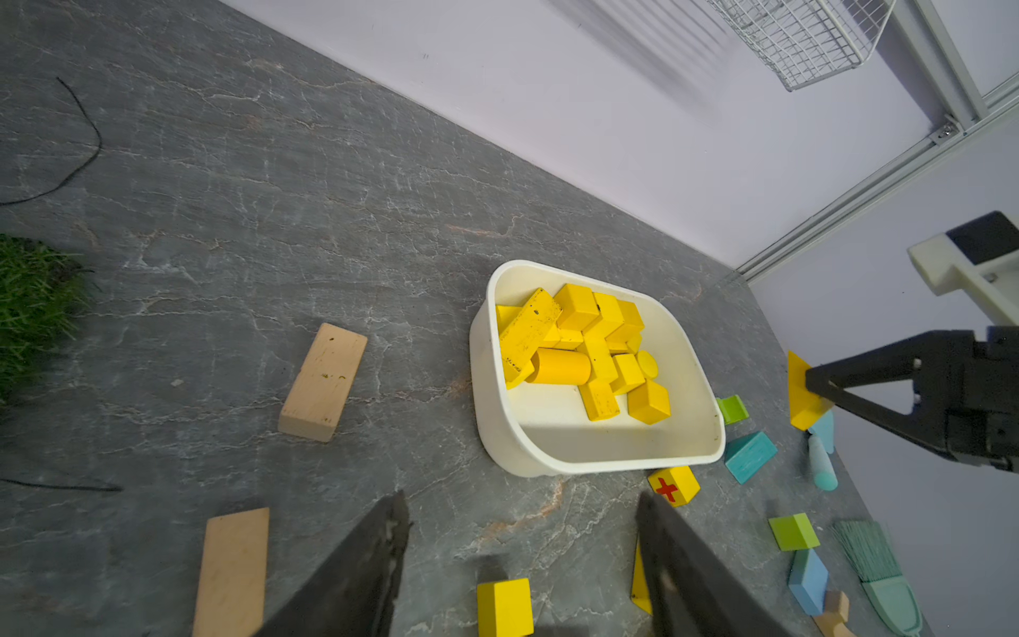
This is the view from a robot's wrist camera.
The spot occupied by the yellow block near (x=649, y=399) is where the small yellow cube near (x=575, y=297) needs to end up; what move in the camera's left/right, up/down and forward/back directions gets it there?
1: left 3.1 inches, up 3.7 inches, forward 1.2 inches
2: right 3.1 inches, down 3.7 inches, forward 1.2 inches
3: left 3.1 inches, down 3.7 inches, forward 1.2 inches
4: right 3.1 inches, up 3.7 inches, forward 1.2 inches
2: right 3.1 inches, down 3.7 inches, forward 1.2 inches
If you start at the small yellow cube near (x=575, y=297) and move toward the white tub near (x=589, y=443) in the picture, do you go down or up?
1: down
2: up
1: down
With the gripper camera view in mind, would the yellow block near (x=649, y=399) be narrower than 0.8 inches?
1: No
2: Yes
1: No
